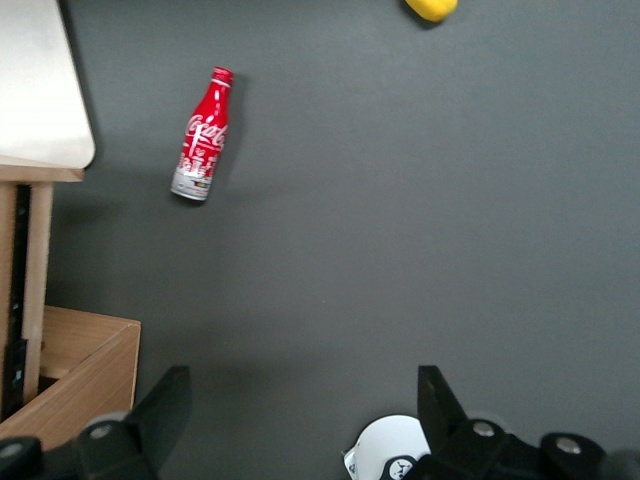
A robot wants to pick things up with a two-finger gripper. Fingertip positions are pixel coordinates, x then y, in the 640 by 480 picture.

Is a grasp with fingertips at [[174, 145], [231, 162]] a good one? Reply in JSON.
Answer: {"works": true}

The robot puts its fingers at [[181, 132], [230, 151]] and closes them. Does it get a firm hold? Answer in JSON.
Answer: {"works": true}

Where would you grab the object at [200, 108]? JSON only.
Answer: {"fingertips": [[185, 127], [231, 143]]}

